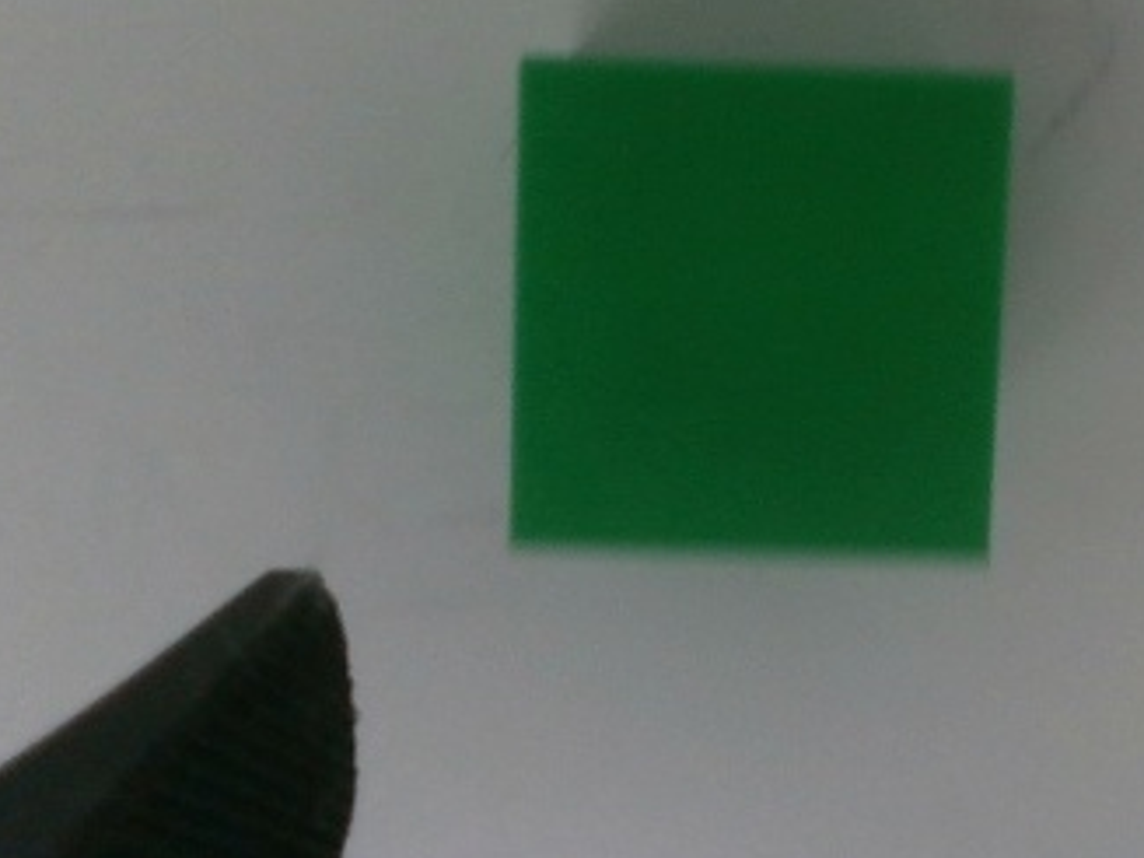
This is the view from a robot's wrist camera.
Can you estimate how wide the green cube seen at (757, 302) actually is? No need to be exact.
roughly 2 inches
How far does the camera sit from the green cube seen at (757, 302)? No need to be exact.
roughly 6 inches
